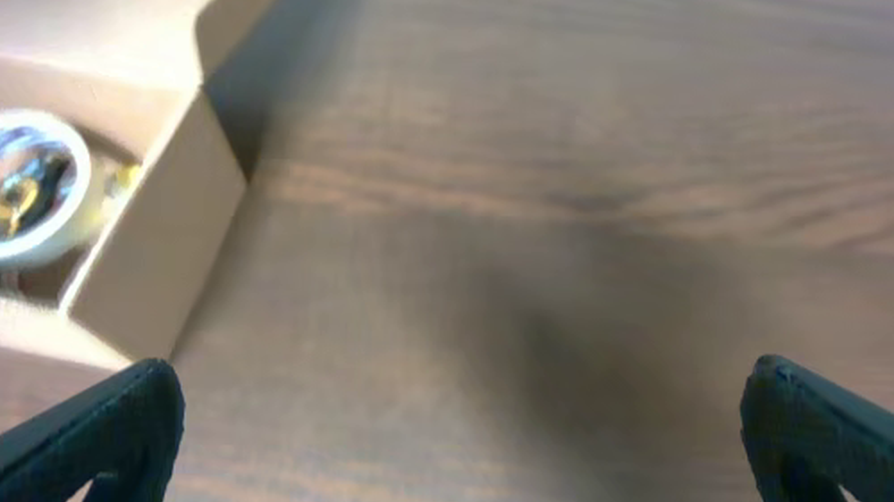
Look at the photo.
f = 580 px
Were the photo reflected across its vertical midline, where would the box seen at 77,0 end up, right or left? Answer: right
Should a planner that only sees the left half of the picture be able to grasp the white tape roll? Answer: yes
